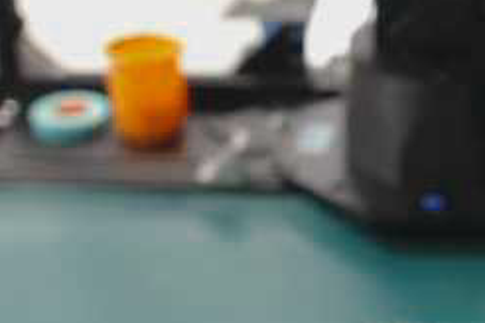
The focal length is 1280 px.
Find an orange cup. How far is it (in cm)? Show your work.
Location: (148, 87)
Endpoints: (109, 94), (186, 90)
Apparent span = sqrt((186 - 109)**2 + (94 - 90)**2) = 77 px
Real span ~ 5.5 cm
Distance = focal length * real span / apparent span = 1280 * 5.5 / 77 = 91.4 cm
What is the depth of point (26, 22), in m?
1.088
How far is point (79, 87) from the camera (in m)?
1.014
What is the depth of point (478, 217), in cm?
80.0
